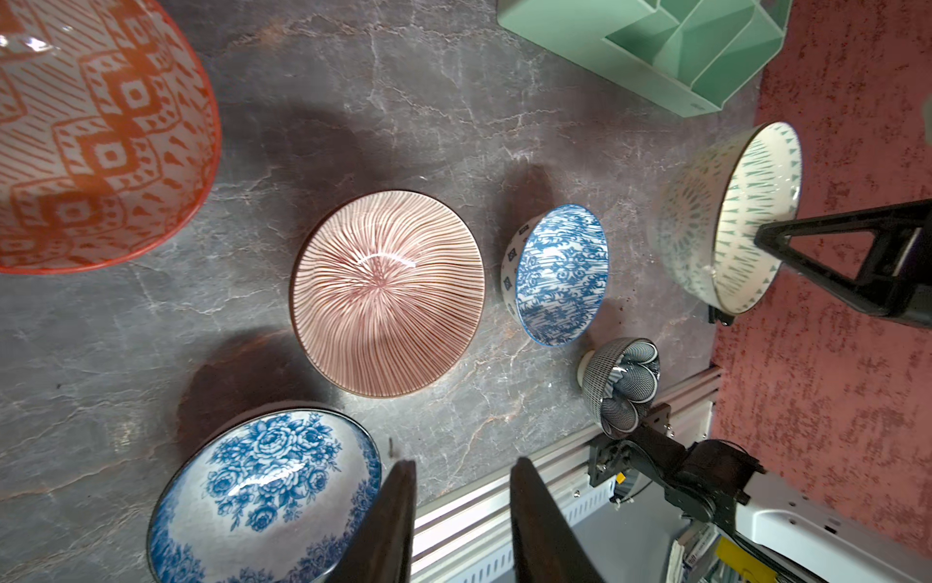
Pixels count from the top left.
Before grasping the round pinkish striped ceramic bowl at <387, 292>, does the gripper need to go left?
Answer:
Yes
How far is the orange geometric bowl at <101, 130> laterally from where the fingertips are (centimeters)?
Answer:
17.6 cm to the left
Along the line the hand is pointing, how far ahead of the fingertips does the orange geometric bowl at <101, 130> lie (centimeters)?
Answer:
Around 11.3 cm
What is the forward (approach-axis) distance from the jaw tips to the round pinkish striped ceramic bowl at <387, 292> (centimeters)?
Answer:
Around 14.4 cm
